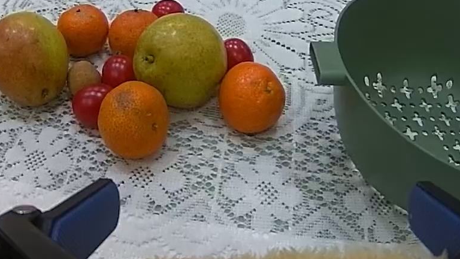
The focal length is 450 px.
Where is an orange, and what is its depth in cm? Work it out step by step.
Location: (250, 92)
Endpoints: (240, 131), (262, 65)
Size in pixels = sqrt((262 - 240)^2 + (131 - 65)^2) = 70 px
True size: about 4.7 cm
Depth = focal length * true size / size in pixels = 450 * 4.7 / 70 = 30.2 cm
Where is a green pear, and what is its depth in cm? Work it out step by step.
Location: (180, 54)
Endpoints: (146, 28), (217, 87)
Size in pixels = sqrt((217 - 146)^2 + (87 - 28)^2) = 92 px
True size: about 6.2 cm
Depth = focal length * true size / size in pixels = 450 * 6.2 / 92 = 30.3 cm
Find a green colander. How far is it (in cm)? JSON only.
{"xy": [446, 94], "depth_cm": 36.8}
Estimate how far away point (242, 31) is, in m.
0.401
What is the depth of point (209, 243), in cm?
24.3
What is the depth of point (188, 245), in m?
0.240
